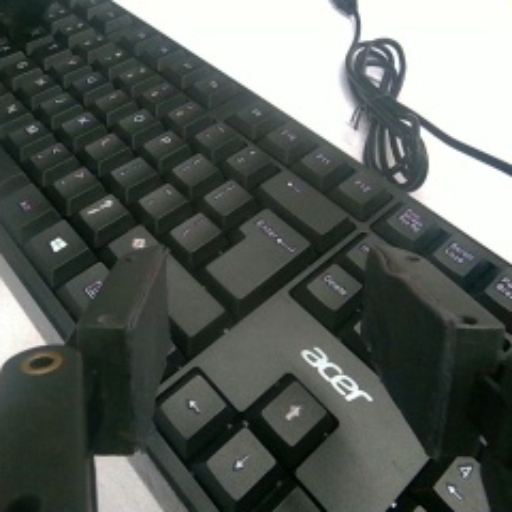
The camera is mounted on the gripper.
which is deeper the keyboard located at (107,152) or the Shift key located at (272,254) The keyboard.
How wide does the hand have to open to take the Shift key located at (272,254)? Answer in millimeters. 20 millimeters.
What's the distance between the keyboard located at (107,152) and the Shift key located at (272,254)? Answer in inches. 3.1 inches.
